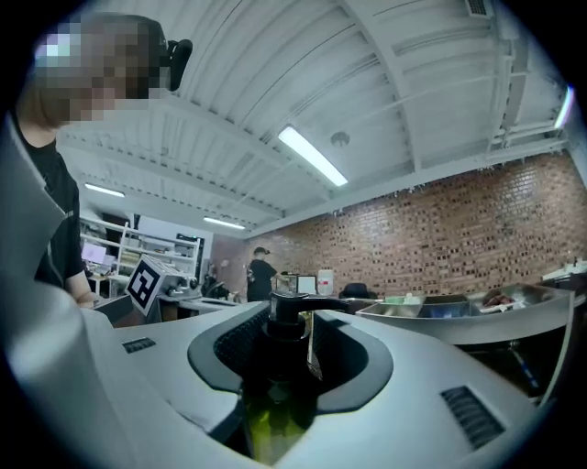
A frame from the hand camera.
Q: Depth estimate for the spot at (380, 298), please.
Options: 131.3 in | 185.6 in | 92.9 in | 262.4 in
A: 92.9 in
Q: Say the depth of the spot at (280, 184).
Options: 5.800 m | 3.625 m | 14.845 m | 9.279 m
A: 3.625 m
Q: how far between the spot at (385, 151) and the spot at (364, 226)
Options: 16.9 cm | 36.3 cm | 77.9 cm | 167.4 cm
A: 167.4 cm
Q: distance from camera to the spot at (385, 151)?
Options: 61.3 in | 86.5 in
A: 86.5 in
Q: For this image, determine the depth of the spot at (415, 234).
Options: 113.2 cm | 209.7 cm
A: 209.7 cm
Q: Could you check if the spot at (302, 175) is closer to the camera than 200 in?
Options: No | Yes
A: Yes
